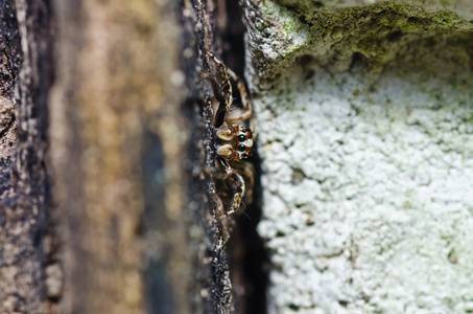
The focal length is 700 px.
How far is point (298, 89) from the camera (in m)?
0.048
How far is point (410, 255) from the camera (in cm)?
4.8
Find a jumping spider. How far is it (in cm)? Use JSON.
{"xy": [231, 135], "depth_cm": 4.9}
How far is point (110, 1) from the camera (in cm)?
3.5
